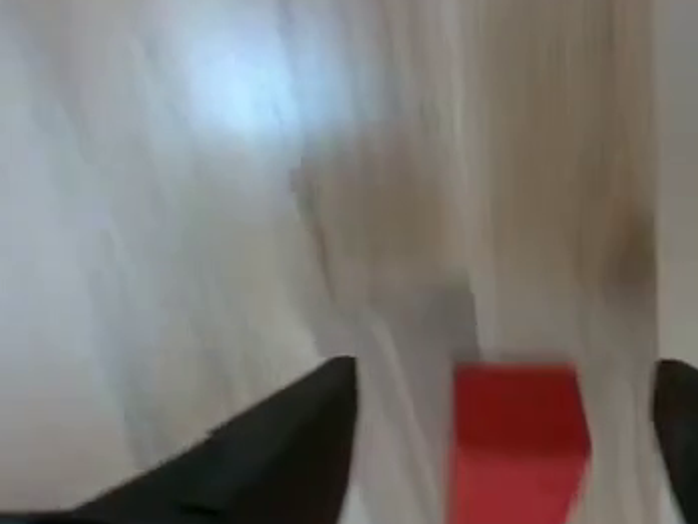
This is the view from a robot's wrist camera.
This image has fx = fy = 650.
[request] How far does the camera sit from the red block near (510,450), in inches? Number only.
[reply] 4.9
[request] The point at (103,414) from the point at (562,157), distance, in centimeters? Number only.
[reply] 12.5
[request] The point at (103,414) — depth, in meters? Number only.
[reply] 0.167
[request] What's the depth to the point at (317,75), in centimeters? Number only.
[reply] 13.8
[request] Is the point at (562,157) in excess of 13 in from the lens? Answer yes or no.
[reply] no
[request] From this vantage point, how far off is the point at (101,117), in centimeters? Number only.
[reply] 14.4
